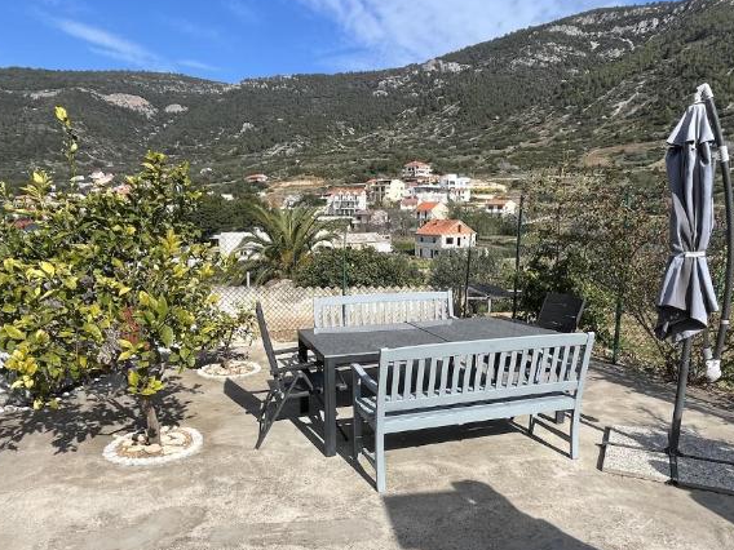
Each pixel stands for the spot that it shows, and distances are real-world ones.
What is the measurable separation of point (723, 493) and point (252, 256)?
44.3 ft

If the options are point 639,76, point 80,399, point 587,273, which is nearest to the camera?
point 80,399

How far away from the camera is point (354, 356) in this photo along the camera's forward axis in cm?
370

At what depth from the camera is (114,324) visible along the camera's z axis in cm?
333

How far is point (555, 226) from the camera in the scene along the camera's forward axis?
671cm

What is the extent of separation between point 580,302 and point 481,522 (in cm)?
255

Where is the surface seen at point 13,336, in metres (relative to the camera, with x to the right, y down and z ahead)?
(-1.89, 0.31, 2.79)

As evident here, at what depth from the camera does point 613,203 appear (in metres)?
5.88

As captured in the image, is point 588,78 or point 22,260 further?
point 588,78

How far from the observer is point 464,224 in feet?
156

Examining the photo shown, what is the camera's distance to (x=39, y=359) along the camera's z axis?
9.86 feet

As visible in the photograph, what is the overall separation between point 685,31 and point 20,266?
90340 millimetres

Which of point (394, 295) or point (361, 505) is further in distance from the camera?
point (394, 295)

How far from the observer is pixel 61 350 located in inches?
119

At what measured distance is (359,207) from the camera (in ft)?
211

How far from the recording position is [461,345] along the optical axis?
3.21 m

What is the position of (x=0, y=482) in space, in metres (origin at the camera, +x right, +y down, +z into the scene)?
(-2.40, 1.34, 3.50)

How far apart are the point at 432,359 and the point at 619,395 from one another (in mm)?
2816

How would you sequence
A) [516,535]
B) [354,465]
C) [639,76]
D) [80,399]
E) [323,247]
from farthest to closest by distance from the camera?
[639,76] > [323,247] > [80,399] > [354,465] > [516,535]

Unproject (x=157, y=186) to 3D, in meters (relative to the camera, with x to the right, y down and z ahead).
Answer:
(-1.45, -0.63, 3.49)

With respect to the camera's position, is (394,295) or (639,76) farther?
(639,76)

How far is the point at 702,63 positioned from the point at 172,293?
244 feet

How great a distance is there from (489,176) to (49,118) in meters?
56.8
